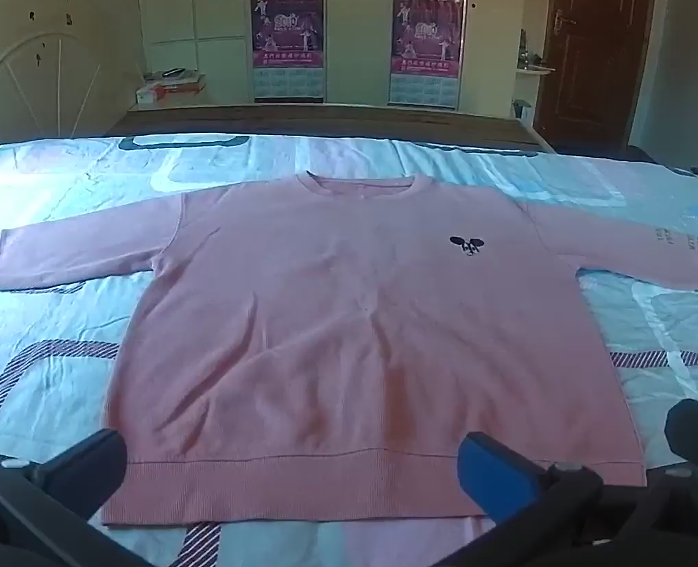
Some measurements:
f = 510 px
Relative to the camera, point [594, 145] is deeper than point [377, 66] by 0.71 m.
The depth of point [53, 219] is 0.66 m.
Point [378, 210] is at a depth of 0.71 m.
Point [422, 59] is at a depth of 2.66 m.
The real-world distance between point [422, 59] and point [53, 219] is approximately 2.46 m.
